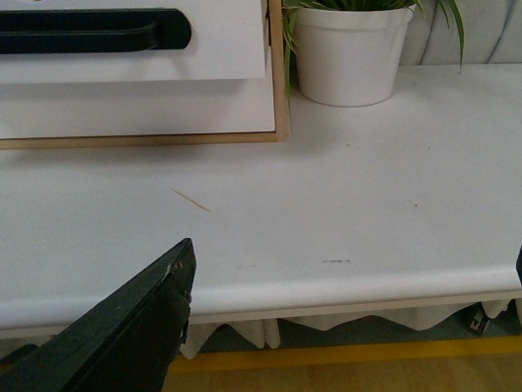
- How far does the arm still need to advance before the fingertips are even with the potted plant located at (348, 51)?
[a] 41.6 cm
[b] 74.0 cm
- [a] 41.6 cm
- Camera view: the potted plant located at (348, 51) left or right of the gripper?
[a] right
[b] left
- [a] right
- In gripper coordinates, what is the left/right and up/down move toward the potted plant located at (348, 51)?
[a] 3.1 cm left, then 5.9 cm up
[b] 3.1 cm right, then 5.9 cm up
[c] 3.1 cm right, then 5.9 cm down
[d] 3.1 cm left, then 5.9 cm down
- [c] 3.1 cm right, then 5.9 cm down
